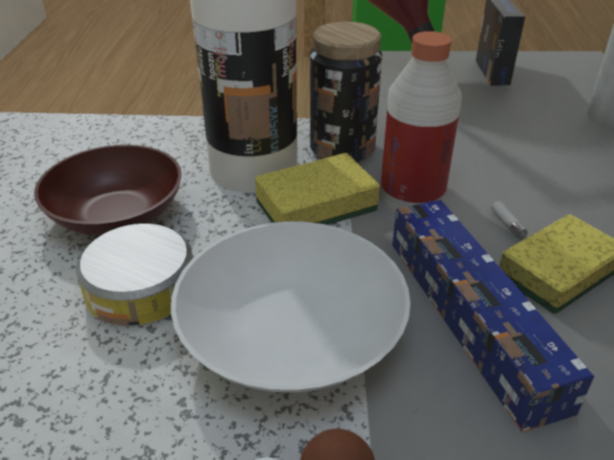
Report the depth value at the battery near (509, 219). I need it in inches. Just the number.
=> 21
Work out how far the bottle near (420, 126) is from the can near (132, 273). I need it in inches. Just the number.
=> 10
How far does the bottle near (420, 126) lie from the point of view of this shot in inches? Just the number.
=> 20
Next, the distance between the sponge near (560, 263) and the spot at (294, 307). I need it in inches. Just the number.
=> 8
